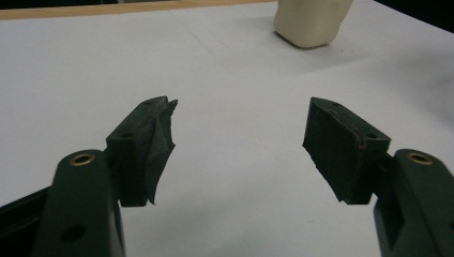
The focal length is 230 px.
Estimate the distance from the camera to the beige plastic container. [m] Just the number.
0.312
